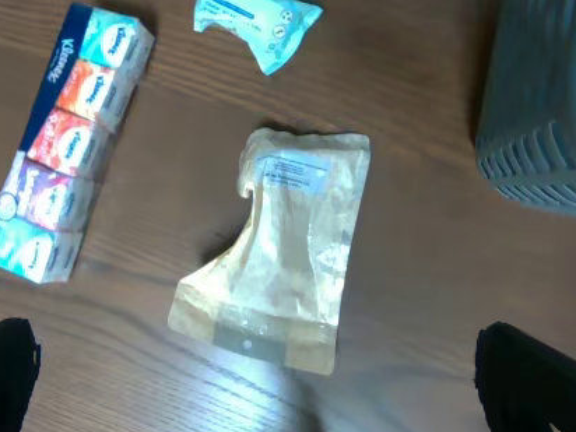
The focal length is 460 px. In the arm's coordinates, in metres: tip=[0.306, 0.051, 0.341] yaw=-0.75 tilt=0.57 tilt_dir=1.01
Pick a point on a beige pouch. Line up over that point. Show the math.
Beige pouch: at (280, 248)
Spot straight below the gripper: (294, 258)
Error right in the image ≈ -0.013 m
Error up in the image ≈ 0.010 m
Image right, in the arm's axes = (cos(yaw), sin(yaw)) = (cos(-0.75), sin(-0.75)) = (0.732, -0.682)
Image up, in the arm's axes = (-sin(yaw), cos(yaw)) = (0.682, 0.732)
Move = error right * image right + error up * image up = -0.013 * (0.732, -0.682) + 0.010 * (0.682, 0.732) = (-0.003, 0.016) m
Target = tip + move = (0.306, 0.051) + (-0.003, 0.016) = (0.303, 0.067) m
Length of the move = sqrt((-0.003)^2 + 0.016^2) = 0.016 m
Already lined up (within 0.02 m)? 0.016 < 0.02, so yes
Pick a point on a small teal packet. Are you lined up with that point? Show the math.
Small teal packet: at (255, 14)
Spot straight below the gripper: (294, 258)
Error right in the image ≈ -0.039 m
Error up in the image ≈ 0.228 m
Image right, in the arm's axes = (cos(yaw), sin(yaw)) = (cos(-0.75), sin(-0.75)) = (0.732, -0.682)
Image up, in the arm's axes = (-sin(yaw), cos(yaw)) = (0.682, 0.732)
Move = error right * image right + error up * image up = -0.039 * (0.732, -0.682) + 0.228 * (0.682, 0.732) = (0.127, 0.193) m
Target = tip + move = (0.306, 0.051) + (0.127, 0.193) = (0.433, 0.244) m
Length of the move = sqrt(0.127^2 + 0.193^2) = 0.231 m
Lined up (within 0.02 m)? 0.231 >= 0.02, so no
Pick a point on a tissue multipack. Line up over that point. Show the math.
Tissue multipack: at (70, 143)
Spot straight below the gripper: (294, 258)
Error right in the image ≈ -0.209 m
Error up in the image ≈ 0.104 m
Image right, in the arm's axes = (cos(yaw), sin(yaw)) = (cos(-0.75), sin(-0.75)) = (0.732, -0.682)
Image up, in the arm's axes = (-sin(yaw), cos(yaw)) = (0.682, 0.732)
Move = error right * image right + error up * image up = -0.209 * (0.732, -0.682) + 0.104 * (0.682, 0.732) = (-0.082, 0.219) m
Target = tip + move = (0.306, 0.051) + (-0.082, 0.219) = (0.224, 0.270) m
Length of the move = sqrt((-0.082)^2 + 0.219^2) = 0.234 m
Already lined up (within 0.02 m)? 0.234 >= 0.02, so no
